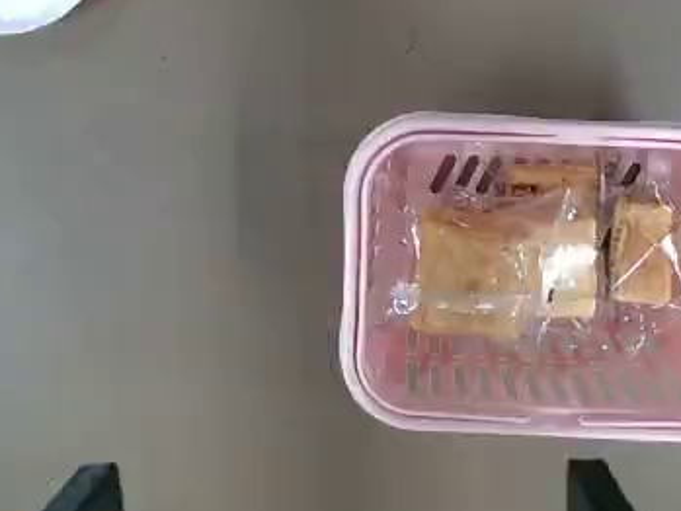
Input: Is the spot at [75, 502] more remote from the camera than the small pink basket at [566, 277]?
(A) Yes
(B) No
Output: (B)
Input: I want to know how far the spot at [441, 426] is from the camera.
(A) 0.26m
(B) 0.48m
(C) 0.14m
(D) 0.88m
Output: (B)
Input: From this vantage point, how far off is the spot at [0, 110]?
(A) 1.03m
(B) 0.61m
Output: (B)
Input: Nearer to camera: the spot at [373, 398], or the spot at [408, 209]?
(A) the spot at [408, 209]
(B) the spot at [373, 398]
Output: (B)
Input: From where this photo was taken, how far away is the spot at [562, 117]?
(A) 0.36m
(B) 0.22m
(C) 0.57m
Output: (C)
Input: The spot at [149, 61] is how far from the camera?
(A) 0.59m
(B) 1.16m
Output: (A)
